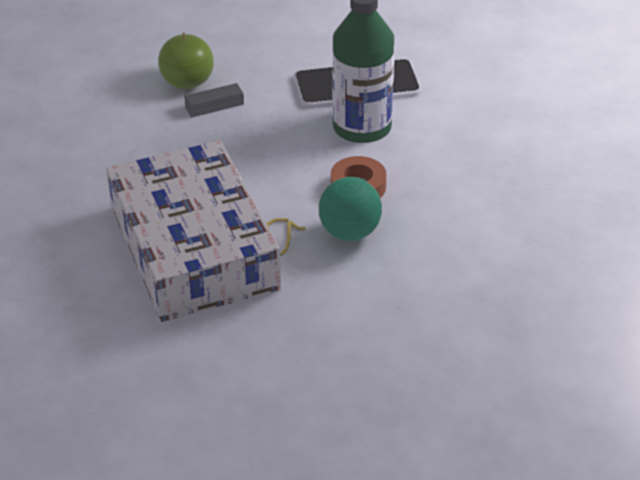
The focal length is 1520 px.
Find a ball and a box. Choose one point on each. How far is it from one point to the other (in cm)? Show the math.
Ball: pixel (350, 209), depth ≈ 154.9 cm
Box: pixel (193, 230), depth ≈ 152.2 cm
Difference across the image ≈ 15.9 cm
Depth difference = 154.9 − 152.2 = 2.7 cm
Distance = √(difference across the image² + depth difference²) = √(15.9² + 2.7²) = 16.1 cm
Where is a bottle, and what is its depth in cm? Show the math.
Location: (363, 74)
Opposite edges: (333, 71), (393, 71)
Size in the image = 393 − 333 = 60 px
Actual size ≈ 6.6 cm
Distance from the camera = focal length × actual size ÷ size in the image = 1520 × 6.6 ÷ 60 = 167.2 cm
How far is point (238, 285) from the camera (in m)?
1.513
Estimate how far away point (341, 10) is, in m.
1.921
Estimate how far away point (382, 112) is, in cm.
169.9
